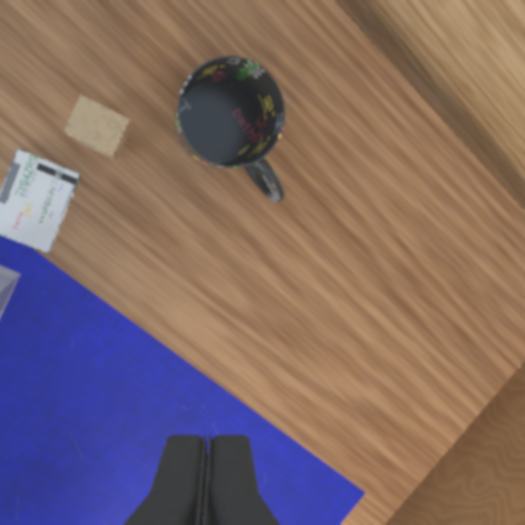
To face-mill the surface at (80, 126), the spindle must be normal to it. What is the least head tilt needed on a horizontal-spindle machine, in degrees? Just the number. 90
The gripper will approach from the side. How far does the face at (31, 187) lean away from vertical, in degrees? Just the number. 90
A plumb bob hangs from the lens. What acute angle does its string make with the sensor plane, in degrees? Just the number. 74
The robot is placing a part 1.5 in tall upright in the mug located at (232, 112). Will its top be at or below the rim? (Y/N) Y
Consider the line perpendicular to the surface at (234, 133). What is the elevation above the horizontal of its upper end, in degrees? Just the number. 90
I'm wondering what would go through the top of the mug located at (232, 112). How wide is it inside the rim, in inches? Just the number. 3.0
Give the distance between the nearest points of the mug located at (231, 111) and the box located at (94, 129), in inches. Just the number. 1.3
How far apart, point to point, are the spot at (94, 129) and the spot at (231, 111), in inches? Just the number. 5.9
